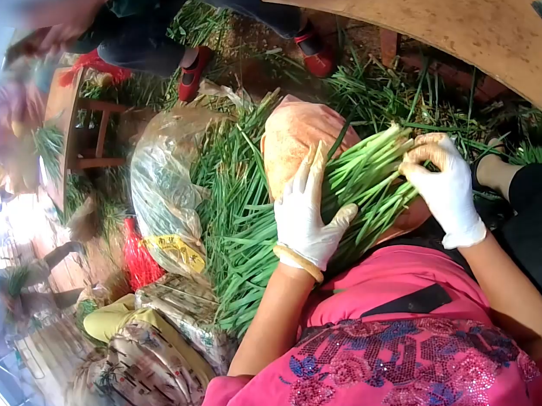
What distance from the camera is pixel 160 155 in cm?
77.2

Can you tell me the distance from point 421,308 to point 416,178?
148mm

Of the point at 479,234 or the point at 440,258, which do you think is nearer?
the point at 479,234

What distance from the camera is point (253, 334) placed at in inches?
12.64

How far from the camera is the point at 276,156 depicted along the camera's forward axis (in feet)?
1.34

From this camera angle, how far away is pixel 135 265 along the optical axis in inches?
47.21

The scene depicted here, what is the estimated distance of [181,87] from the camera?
3.157 ft

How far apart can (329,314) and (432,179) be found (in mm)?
206

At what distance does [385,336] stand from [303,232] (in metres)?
0.16

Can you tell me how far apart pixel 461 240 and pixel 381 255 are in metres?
0.12

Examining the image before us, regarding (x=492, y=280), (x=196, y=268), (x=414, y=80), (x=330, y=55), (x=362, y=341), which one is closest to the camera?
(x=362, y=341)

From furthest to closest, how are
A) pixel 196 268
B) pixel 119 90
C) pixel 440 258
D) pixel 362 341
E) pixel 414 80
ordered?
pixel 119 90, pixel 196 268, pixel 414 80, pixel 440 258, pixel 362 341

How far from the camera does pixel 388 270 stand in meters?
0.30

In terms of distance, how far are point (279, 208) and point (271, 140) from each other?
119mm

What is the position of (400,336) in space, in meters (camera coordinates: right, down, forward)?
(0.105, 0.112, 0.181)

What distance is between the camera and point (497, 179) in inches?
16.85

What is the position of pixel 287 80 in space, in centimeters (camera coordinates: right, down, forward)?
(3.9, -40.2, 80.7)

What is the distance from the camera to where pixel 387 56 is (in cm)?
57.9

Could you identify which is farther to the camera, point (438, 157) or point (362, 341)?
point (438, 157)

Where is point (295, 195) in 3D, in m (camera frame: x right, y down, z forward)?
(0.031, -0.009, 0.335)

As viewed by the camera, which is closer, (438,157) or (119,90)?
(438,157)

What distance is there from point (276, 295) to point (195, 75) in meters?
0.90

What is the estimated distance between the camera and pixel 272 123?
0.42 metres
